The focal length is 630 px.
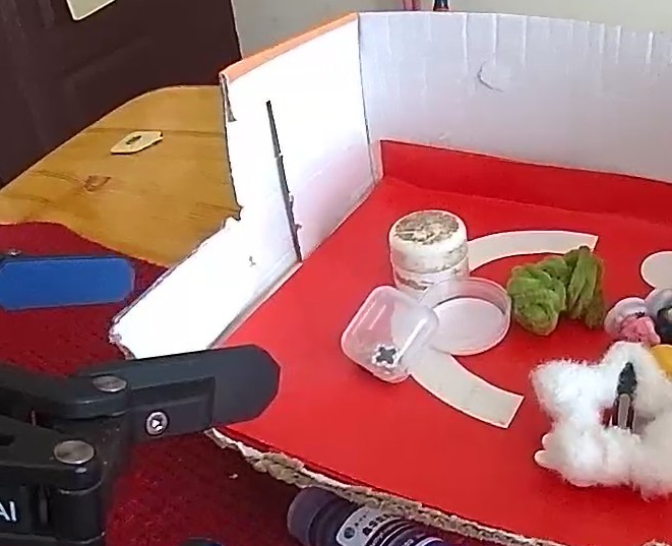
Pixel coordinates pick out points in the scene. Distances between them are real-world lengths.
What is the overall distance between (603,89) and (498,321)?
13.1 centimetres

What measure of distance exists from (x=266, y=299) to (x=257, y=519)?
4.92 inches

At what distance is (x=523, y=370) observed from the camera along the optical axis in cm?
24.1

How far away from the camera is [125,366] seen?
12.8cm

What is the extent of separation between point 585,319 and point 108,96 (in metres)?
1.439

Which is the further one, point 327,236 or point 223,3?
point 223,3

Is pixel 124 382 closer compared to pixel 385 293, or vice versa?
pixel 124 382

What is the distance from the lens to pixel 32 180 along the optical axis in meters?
0.559

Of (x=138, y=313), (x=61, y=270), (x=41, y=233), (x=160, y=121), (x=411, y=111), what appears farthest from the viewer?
(x=160, y=121)

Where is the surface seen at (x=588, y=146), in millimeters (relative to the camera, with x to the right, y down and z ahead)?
(127, -69, 302)

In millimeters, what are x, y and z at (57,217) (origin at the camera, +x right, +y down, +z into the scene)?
(-225, -51, 469)

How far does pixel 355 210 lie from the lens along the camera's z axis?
0.362m

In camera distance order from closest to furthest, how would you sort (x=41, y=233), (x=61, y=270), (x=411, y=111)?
(x=61, y=270) → (x=411, y=111) → (x=41, y=233)

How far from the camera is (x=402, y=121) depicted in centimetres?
35.5

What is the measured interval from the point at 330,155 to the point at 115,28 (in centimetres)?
130.1

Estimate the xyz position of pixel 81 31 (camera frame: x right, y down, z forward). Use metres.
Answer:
(-0.614, -0.572, 1.312)

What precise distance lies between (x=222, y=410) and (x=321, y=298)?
0.162 m

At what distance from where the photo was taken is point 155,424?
0.418 ft

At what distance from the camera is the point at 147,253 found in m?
0.387

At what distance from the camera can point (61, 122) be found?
134.6 cm

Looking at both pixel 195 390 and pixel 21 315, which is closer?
pixel 195 390

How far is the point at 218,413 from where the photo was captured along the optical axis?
14.1 centimetres

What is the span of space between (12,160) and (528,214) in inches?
50.31
